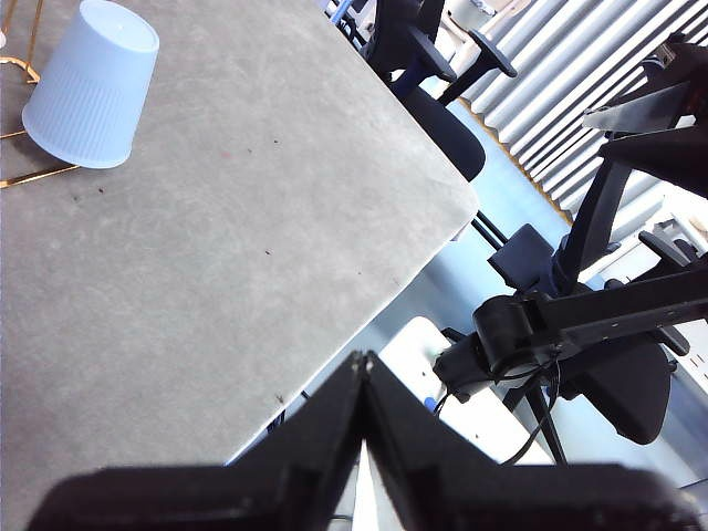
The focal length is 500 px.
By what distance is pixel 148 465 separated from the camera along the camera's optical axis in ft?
1.161

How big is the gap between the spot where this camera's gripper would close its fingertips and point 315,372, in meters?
0.359

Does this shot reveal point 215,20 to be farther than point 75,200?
Yes

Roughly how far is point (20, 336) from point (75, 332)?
34 mm

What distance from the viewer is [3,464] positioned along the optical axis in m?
0.306

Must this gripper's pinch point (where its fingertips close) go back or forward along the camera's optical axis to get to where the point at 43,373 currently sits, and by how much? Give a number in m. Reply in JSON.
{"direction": "forward", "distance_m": 0.213}

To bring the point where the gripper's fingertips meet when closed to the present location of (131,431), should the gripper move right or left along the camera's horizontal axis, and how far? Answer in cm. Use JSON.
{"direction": "left", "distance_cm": 16.4}

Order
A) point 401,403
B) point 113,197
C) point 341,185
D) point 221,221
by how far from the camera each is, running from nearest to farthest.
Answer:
point 401,403 → point 113,197 → point 221,221 → point 341,185

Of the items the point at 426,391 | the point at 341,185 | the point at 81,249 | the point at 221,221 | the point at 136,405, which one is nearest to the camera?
the point at 136,405

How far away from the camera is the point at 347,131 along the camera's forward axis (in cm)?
76.5

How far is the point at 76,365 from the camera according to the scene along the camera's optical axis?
14.20 inches

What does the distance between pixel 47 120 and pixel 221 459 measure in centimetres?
28.8

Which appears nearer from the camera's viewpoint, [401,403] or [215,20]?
[401,403]

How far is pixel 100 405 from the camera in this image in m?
0.356

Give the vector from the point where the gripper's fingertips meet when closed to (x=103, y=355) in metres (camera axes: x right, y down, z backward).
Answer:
(-0.192, 0.040, -0.242)

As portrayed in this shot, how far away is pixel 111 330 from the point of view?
389 mm

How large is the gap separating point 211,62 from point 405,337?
1.409ft

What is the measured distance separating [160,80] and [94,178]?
18.1 centimetres

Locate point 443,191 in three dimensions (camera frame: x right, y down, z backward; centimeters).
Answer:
(13.5, -12.4, -83.9)

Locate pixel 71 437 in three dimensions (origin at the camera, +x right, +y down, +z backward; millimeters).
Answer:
(-193, 114, -335)

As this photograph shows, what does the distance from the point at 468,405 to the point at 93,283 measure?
0.418 metres

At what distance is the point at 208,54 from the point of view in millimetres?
657

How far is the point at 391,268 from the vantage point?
640 millimetres

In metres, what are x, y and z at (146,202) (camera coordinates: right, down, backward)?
(-0.202, -0.059, -0.473)

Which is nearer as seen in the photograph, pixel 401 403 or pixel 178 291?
pixel 401 403

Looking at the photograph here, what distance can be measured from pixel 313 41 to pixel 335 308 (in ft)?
1.741

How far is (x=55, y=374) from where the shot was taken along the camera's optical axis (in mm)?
350
